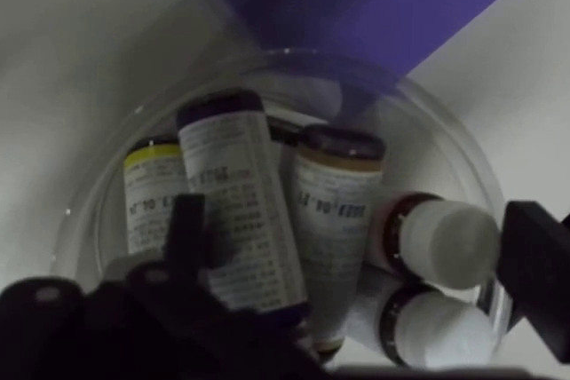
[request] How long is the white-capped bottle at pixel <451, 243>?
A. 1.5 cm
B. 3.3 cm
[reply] B
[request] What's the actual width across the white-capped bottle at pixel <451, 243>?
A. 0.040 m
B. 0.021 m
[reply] B
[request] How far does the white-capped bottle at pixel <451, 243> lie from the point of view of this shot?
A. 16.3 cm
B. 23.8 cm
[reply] A
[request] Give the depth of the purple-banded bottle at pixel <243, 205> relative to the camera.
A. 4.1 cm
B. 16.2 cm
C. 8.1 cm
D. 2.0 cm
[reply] B
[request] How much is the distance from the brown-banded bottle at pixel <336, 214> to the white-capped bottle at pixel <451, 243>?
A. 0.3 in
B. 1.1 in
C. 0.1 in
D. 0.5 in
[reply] B
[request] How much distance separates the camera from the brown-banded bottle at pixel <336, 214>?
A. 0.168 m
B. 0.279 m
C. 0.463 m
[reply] A
